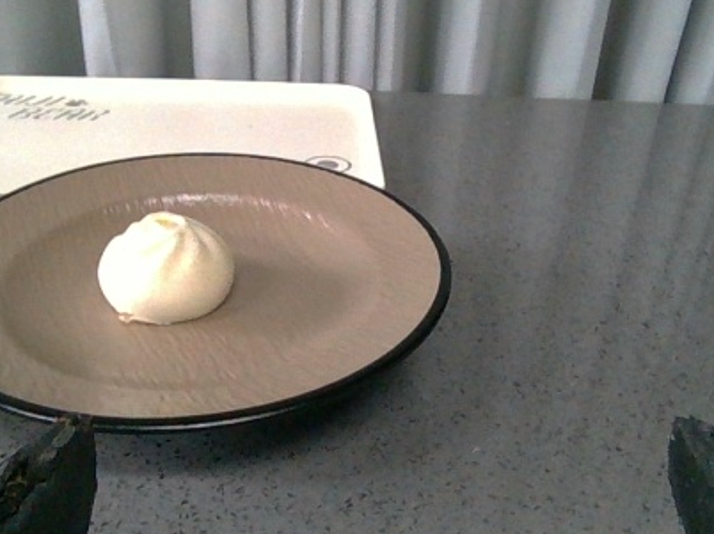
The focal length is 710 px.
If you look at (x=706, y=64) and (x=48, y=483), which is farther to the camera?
(x=706, y=64)

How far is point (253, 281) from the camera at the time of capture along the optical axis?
32.9 centimetres

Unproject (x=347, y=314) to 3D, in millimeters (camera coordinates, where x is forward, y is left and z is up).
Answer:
(298, 4, -20)

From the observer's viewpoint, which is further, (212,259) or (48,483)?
(212,259)

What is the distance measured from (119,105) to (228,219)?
1.037ft

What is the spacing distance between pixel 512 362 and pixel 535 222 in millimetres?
161

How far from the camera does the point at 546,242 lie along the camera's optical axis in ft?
1.435

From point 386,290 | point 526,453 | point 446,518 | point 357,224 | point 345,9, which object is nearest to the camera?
point 446,518

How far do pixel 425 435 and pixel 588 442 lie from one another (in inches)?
2.52

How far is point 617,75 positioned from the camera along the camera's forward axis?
74.4cm

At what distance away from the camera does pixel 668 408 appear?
0.304m

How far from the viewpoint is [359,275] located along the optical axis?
32.3 cm

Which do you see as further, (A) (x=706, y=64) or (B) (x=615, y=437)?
(A) (x=706, y=64)

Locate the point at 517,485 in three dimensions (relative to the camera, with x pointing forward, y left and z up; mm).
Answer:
(259, -58, -79)

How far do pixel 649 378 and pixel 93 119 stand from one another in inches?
18.79

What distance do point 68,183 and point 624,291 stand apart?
298mm

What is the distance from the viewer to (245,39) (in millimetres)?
691

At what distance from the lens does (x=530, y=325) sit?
35.4cm

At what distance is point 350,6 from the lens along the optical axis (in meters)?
0.674

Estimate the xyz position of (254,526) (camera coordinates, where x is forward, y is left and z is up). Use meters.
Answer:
(0.234, 0.034, -0.087)

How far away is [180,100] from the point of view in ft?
2.088

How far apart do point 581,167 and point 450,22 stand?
23.5 cm

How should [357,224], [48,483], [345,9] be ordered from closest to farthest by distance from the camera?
[48,483], [357,224], [345,9]
